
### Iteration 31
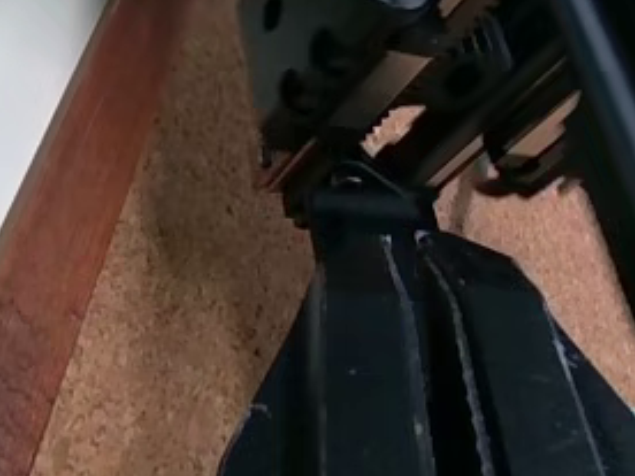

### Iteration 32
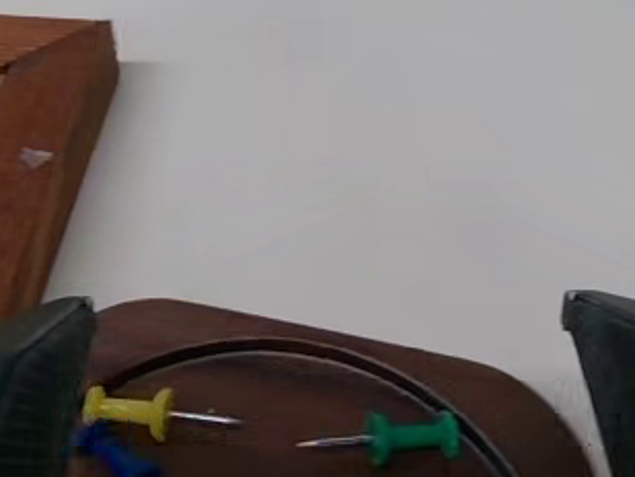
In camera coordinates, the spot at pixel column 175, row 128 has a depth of 187 mm.
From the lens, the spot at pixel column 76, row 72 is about 183 mm away.
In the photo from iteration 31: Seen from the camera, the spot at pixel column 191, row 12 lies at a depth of 216 mm.
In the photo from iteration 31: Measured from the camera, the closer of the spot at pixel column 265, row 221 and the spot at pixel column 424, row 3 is the spot at pixel column 424, row 3.
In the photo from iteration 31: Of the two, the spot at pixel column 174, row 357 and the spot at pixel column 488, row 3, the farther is the spot at pixel column 174, row 357.
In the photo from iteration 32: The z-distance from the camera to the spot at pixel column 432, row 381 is 142 mm.
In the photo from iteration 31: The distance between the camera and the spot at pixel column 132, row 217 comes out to 170 mm.
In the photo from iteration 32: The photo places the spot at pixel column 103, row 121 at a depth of 186 mm.
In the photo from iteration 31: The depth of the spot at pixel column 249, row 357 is 171 mm.
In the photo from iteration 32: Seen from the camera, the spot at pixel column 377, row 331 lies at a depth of 157 mm.
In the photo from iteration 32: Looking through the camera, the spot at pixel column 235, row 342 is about 144 mm away.
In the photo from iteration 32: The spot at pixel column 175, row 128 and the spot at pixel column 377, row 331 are 69 mm apart.
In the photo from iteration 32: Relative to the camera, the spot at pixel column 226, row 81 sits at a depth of 199 mm.
